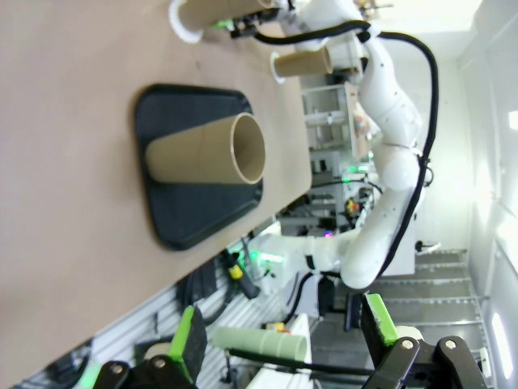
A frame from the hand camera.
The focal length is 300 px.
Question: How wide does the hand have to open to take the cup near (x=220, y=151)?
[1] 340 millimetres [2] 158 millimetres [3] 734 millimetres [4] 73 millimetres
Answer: [4]

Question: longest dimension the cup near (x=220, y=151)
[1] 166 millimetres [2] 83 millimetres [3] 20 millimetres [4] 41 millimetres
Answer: [1]

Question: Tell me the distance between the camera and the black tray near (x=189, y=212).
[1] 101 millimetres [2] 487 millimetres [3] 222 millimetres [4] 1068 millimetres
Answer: [2]

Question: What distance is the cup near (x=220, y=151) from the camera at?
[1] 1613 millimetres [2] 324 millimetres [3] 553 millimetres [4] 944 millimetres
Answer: [2]

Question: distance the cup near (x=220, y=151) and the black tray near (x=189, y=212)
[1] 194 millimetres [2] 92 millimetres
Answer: [1]

